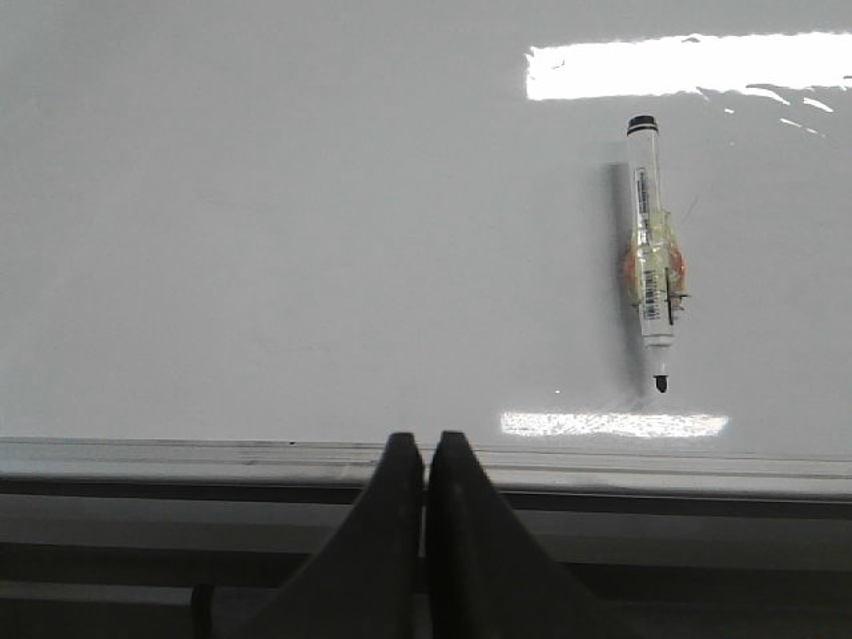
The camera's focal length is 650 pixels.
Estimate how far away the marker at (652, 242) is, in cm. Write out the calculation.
Actual span ≈ 13.6 cm
Endpoints: (642, 116), (664, 392)
Span in pixels = √((664 - 642)² + (392 - 116)²) = 277 px
Depth = focal length × actual span / span in pixels = 650 × 13.6 / 277 = 31.9 cm
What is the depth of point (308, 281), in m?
0.345
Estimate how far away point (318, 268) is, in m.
0.347
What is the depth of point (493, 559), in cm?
7.6
